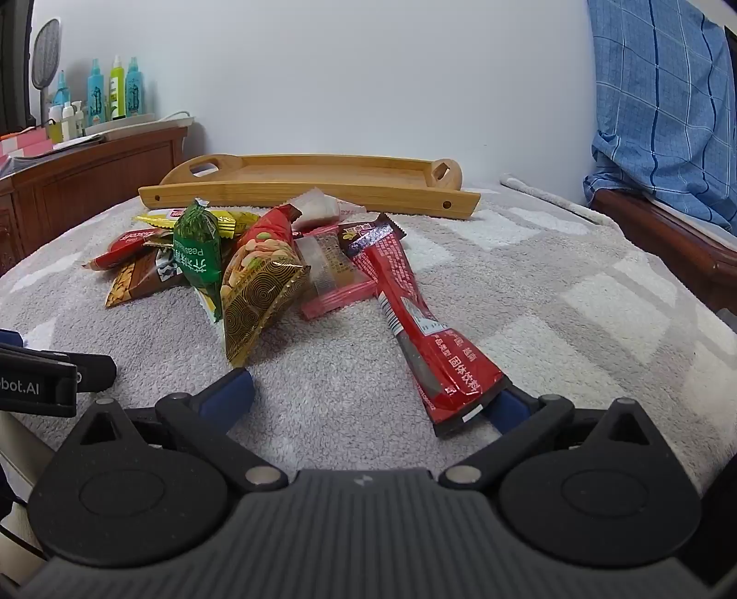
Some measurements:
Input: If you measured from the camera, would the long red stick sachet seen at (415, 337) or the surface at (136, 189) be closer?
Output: long red stick sachet seen at (415, 337)
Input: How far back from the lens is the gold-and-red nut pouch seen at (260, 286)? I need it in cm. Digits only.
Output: 15.8
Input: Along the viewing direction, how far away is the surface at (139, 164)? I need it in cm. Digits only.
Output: 54.9
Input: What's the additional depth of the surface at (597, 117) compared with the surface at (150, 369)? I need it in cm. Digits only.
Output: 37.9
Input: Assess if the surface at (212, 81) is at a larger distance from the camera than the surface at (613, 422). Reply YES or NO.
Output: YES.
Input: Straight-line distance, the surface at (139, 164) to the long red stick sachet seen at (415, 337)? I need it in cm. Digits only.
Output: 67.7
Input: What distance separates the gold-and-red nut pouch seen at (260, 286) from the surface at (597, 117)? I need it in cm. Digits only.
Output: 75.4
